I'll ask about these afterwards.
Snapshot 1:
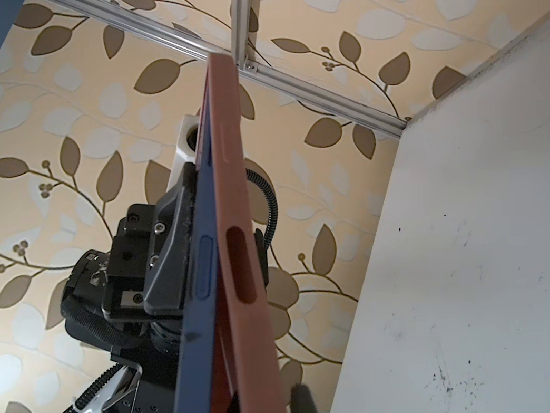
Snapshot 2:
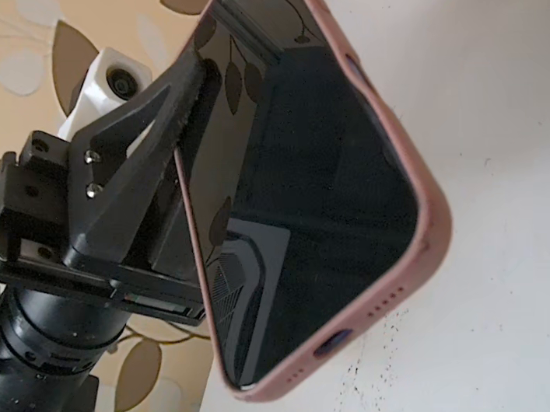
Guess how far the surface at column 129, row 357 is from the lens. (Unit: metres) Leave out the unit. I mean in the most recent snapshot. 0.757
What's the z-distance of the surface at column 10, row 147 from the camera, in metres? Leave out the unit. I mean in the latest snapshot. 0.708
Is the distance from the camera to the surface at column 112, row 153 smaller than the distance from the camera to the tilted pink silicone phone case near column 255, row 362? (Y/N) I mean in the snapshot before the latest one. N
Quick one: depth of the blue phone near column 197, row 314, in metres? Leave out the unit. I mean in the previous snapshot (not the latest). 0.092
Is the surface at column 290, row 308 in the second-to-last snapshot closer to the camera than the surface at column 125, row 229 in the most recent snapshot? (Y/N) N
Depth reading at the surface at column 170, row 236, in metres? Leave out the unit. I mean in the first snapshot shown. 0.183
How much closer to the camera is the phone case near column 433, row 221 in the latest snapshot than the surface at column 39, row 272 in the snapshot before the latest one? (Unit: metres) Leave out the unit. 0.651
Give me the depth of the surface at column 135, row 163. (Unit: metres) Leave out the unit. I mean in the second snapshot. 0.200
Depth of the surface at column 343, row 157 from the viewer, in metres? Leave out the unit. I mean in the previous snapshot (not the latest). 0.880
